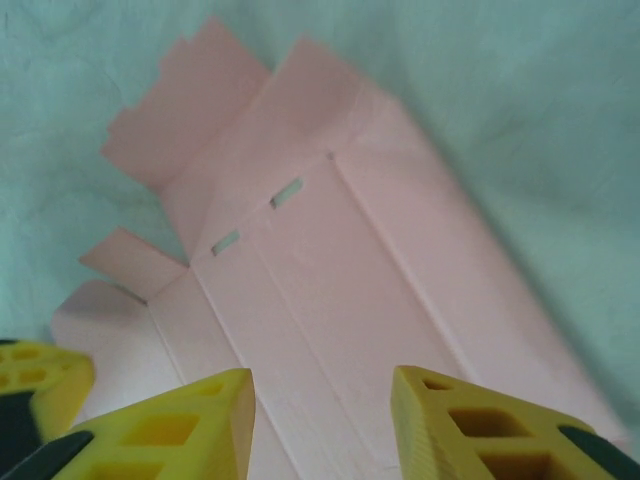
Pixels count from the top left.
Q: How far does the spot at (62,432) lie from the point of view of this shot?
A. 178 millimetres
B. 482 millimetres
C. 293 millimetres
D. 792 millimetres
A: A
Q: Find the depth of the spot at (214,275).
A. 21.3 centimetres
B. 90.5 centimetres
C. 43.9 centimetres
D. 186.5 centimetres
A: A
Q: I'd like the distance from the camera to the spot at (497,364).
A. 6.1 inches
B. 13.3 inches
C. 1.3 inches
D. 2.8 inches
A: A
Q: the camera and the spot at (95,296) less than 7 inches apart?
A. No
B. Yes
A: A
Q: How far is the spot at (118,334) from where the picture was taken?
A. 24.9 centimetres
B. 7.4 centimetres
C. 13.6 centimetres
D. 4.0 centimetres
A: A
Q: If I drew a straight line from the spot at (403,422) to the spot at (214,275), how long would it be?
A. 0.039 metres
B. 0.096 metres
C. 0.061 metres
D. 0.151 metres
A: D
